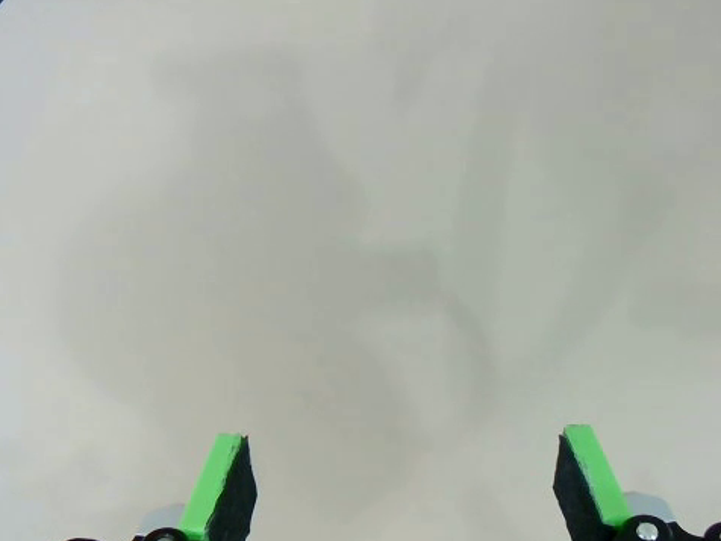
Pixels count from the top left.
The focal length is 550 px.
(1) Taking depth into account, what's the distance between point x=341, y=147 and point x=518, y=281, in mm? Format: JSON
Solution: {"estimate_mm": 115}
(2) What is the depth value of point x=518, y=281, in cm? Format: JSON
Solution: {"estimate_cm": 27.7}
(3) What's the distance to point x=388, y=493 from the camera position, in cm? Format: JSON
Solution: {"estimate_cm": 27.9}
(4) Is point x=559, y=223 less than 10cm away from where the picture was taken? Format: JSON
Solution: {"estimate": false}
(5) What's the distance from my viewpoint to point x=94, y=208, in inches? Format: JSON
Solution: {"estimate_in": 11.4}
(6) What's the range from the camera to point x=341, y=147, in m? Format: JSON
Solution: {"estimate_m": 0.282}
